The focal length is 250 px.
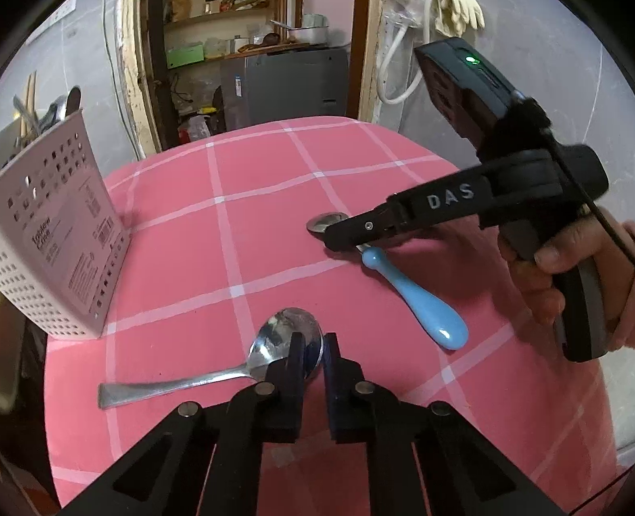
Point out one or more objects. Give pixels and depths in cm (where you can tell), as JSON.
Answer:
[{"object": "perforated white utensil holder", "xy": [55, 254]}, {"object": "pink checked tablecloth", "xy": [276, 189], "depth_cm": 23.0}, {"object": "steel spoon", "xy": [276, 343], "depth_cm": 12.6}]

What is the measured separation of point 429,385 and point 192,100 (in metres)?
2.062

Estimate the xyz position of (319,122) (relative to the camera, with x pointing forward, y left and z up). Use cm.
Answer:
(32.5, -0.4, 19.9)

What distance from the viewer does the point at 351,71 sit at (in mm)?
699

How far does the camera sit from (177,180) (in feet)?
0.766

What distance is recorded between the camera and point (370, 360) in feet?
0.416

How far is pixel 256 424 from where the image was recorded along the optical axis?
0.060 m

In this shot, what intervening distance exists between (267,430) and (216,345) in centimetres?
8.3

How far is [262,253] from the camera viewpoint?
18.0 cm

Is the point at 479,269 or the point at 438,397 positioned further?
the point at 479,269

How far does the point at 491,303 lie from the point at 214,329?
19.1 cm

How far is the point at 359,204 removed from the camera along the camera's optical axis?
0.219m

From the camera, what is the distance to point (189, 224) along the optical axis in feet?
0.650

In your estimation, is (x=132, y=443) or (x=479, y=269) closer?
(x=132, y=443)

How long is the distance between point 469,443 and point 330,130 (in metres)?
0.345

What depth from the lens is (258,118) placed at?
923 millimetres

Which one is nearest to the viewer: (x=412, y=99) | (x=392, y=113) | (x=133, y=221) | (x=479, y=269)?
(x=479, y=269)

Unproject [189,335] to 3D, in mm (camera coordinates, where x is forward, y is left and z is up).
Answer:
(134, 79, -46)
